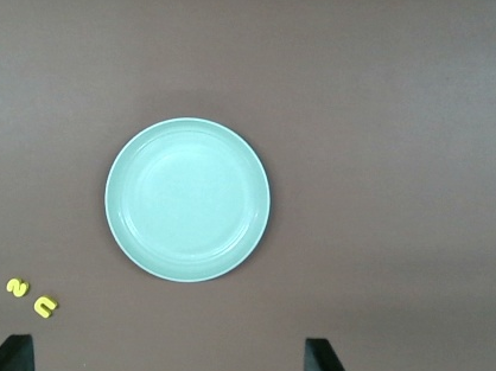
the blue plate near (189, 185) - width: 199mm.
